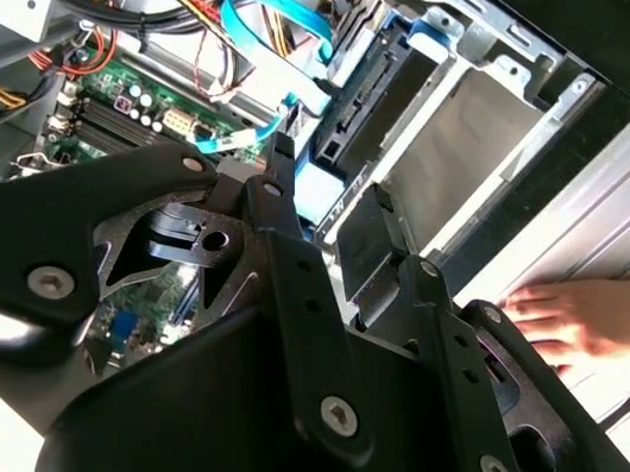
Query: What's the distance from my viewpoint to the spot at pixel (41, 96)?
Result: Roughly 324 millimetres.
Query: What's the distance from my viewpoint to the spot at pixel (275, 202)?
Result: Roughly 111 millimetres.
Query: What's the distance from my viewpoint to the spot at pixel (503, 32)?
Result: Roughly 175 millimetres.
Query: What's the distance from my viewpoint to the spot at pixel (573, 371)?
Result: Roughly 436 millimetres.
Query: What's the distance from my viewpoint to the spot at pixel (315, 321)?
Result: Roughly 80 millimetres.
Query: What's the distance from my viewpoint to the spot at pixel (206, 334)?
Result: Roughly 76 millimetres.
